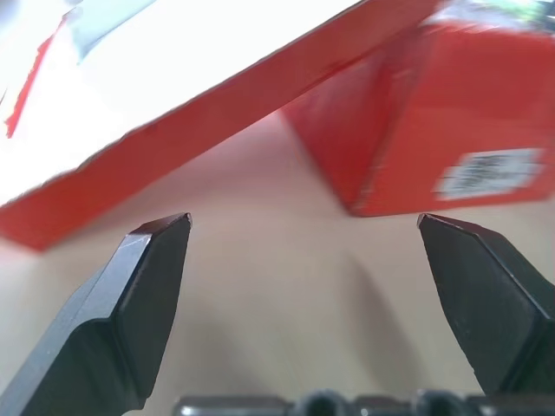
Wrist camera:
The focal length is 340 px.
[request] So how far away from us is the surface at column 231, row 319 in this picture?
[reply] About 11.0 centimeters
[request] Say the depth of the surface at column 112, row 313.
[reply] About 5.9 centimeters
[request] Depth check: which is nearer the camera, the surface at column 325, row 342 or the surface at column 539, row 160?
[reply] The surface at column 325, row 342
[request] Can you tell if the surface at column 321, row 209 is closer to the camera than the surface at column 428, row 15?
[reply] No
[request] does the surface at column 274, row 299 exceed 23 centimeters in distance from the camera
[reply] No
